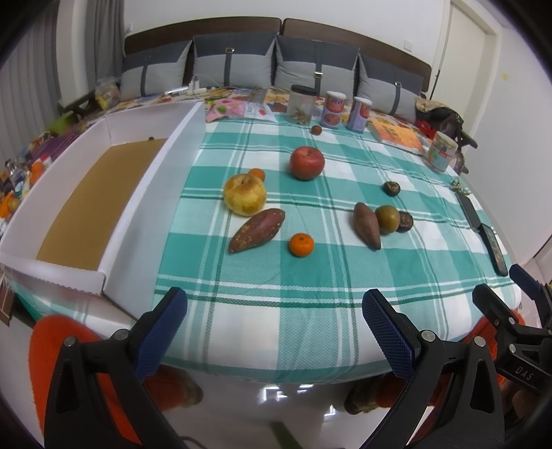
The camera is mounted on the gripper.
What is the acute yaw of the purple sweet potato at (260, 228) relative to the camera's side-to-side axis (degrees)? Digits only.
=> 36
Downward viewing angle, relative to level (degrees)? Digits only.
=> 48
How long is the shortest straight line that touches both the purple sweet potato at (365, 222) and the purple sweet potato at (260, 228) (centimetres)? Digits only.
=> 11.9
